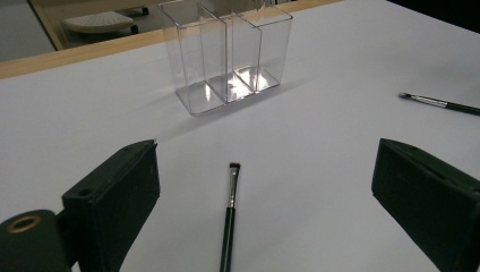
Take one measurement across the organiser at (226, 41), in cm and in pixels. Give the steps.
Actual size ≈ 13.1 cm
Edge pixels: (170, 61), (288, 36)
Size in the image = √((288 - 170)² + (61 - 36)²) = 121 px
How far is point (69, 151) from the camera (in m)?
0.238
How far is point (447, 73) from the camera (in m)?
0.356
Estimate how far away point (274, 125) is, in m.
0.271
